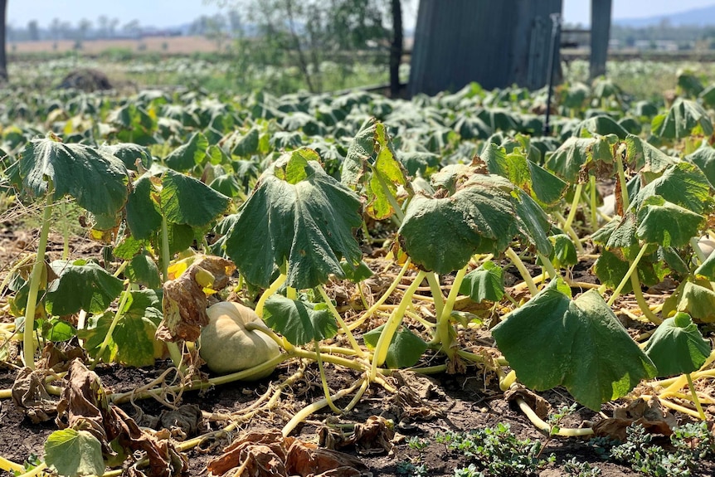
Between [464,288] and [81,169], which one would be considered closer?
[81,169]

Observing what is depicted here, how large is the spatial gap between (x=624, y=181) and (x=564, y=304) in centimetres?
111

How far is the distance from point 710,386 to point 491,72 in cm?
1061

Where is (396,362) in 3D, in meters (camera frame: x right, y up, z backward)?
(0.14, -0.45, -3.07)

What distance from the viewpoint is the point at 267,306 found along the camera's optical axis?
2.92 metres

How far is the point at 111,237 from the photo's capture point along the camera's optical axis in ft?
10.9

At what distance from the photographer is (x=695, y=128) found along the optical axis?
17.4 ft

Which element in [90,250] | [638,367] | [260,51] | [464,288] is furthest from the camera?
[260,51]

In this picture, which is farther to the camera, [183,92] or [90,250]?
[183,92]

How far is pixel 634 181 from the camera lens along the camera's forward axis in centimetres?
365

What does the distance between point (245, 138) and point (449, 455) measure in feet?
9.93

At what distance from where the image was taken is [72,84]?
51.5ft

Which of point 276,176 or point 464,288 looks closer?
point 276,176

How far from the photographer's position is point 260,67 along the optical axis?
50.7 feet

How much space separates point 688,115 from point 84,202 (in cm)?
369

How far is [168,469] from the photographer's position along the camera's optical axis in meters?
2.44

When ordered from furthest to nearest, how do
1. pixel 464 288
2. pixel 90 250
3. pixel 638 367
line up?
pixel 90 250 → pixel 464 288 → pixel 638 367

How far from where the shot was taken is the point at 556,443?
2.71 metres

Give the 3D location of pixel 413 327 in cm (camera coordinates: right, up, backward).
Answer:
(24, -38, -368)

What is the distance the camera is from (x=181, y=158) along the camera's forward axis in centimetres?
470

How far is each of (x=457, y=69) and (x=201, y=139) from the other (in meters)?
9.16

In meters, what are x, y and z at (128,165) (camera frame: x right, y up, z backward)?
(-0.89, 0.28, -3.33)

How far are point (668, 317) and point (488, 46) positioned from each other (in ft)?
33.1
